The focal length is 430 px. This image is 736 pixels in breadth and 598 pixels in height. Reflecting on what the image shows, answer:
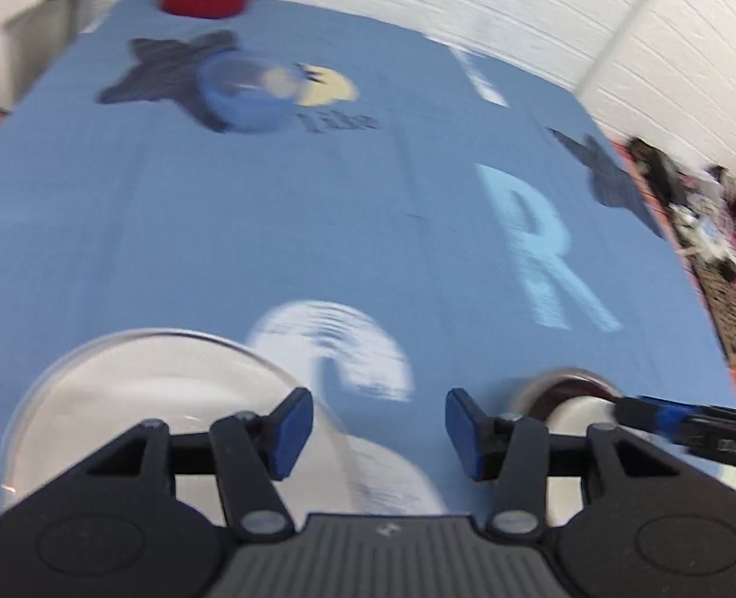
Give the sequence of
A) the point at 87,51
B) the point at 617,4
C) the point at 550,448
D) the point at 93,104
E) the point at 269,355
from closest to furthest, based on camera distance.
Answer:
the point at 550,448 < the point at 269,355 < the point at 93,104 < the point at 87,51 < the point at 617,4

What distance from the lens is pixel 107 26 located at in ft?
1.346

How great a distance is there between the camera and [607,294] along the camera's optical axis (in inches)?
16.18

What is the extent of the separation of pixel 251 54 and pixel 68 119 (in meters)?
0.199

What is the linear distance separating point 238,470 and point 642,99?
1.102 metres

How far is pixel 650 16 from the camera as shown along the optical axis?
595 millimetres

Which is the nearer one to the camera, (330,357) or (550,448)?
(550,448)

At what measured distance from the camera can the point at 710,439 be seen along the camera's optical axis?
16.3 centimetres

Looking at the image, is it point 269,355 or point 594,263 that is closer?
point 269,355

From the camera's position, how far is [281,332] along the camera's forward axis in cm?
27.4

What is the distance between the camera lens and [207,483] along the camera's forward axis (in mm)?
198

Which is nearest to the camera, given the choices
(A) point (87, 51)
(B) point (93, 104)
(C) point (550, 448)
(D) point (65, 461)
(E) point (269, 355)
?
(C) point (550, 448)

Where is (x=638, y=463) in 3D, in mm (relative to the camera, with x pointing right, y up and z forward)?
(58, -37, 75)

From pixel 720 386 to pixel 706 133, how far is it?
0.899 meters

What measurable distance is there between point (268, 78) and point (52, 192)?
0.248 m

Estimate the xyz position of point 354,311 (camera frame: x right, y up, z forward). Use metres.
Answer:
(-0.009, -0.008, 0.301)

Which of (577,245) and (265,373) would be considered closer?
(265,373)

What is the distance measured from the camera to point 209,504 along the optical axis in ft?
0.630

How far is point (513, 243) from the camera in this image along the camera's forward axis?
398 mm

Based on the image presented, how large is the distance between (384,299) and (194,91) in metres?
0.293

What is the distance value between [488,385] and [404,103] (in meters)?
0.352

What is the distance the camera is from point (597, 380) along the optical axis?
0.276m

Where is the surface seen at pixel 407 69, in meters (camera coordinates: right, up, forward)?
(0.052, 0.323, 0.542)
